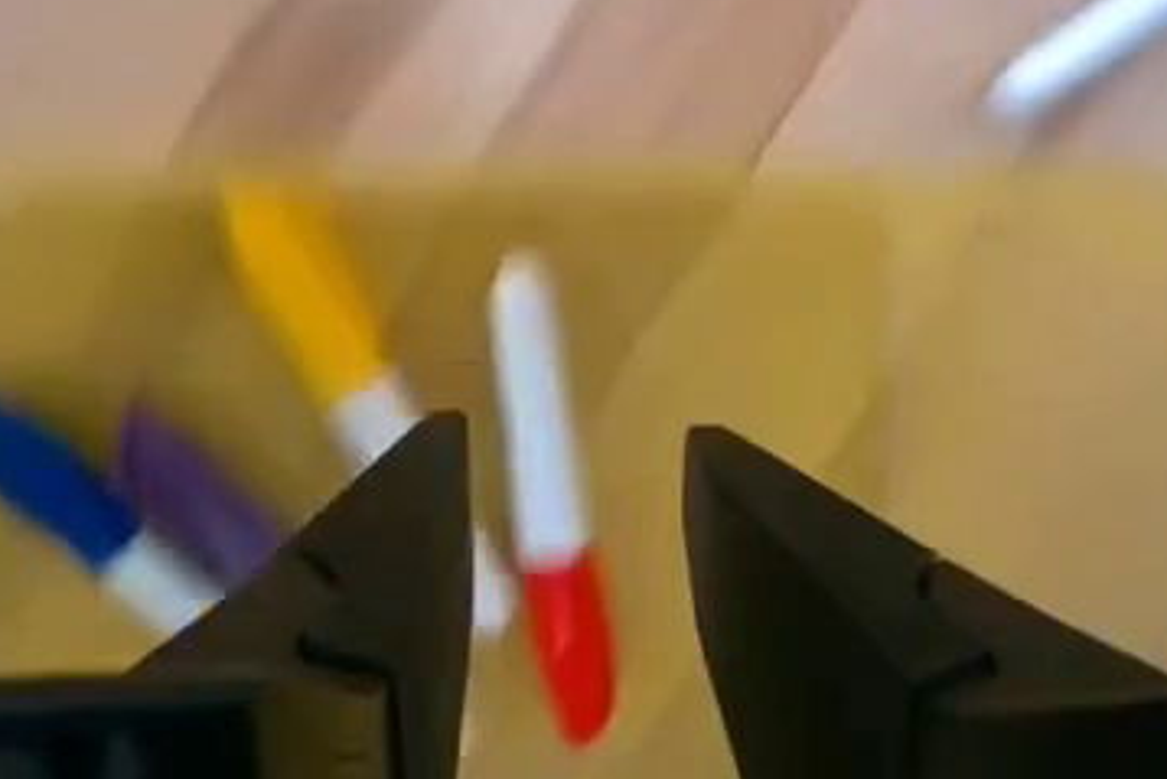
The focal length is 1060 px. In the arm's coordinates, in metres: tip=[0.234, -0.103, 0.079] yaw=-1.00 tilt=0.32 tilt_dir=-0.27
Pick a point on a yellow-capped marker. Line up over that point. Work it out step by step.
Yellow-capped marker: at (301, 285)
Going straight down, the gripper lands at: (450, 334)
Gap right in the image: about -0.025 m
Gap up in the image: about 0.010 m
Image right, in the arm's axes = (cos(yaw), sin(yaw)) = (cos(-1.00), sin(-1.00)) = (0.540, -0.841)
Image up, in the arm's axes = (-sin(yaw), cos(yaw)) = (0.841, 0.540)
Move = gap right * image right + gap up * image up = -0.025 * (0.540, -0.841) + 0.010 * (0.841, 0.540) = (-0.005, 0.026) m
Target = tip + move = (0.234, -0.103) + (-0.005, 0.026) = (0.229, -0.077) m
Distance to move = sqrt((-0.005)^2 + 0.026^2) = 0.026 m
Already lined up (within 0.02 m)? 0.026 >= 0.02, so no
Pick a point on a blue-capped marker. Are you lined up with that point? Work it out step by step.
Blue-capped marker: at (24, 464)
Going straight down, the gripper lands at: (450, 334)
Gap right in the image: about -0.070 m
Gap up in the image: about -0.017 m
Image right, in the arm's axes = (cos(yaw), sin(yaw)) = (cos(-1.00), sin(-1.00)) = (0.540, -0.841)
Image up, in the arm's axes = (-sin(yaw), cos(yaw)) = (0.841, 0.540)
Move = gap right * image right + gap up * image up = -0.070 * (0.540, -0.841) + (-0.017) * (0.841, 0.540) = (-0.052, 0.050) m
Target = tip + move = (0.234, -0.103) + (-0.052, 0.050) = (0.182, -0.053) m
Distance to move = sqrt((-0.052)^2 + 0.050^2) = 0.072 m
Lined up (within 0.02 m)? 0.072 >= 0.02, so no
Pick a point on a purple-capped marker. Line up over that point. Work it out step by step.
Purple-capped marker: at (206, 516)
Going straight down, the gripper lands at: (450, 334)
Gap right in the image: about -0.042 m
Gap up in the image: about -0.029 m
Image right, in the arm's axes = (cos(yaw), sin(yaw)) = (cos(-1.00), sin(-1.00)) = (0.540, -0.841)
Image up, in the arm's axes = (-sin(yaw), cos(yaw)) = (0.841, 0.540)
Move = gap right * image right + gap up * image up = -0.042 * (0.540, -0.841) + (-0.029) * (0.841, 0.540) = (-0.047, 0.020) m
Target = tip + move = (0.234, -0.103) + (-0.047, 0.020) = (0.187, -0.083) m
Distance to move = sqrt((-0.047)^2 + 0.020^2) = 0.051 m
Already lined up (within 0.02 m)? 0.051 >= 0.02, so no
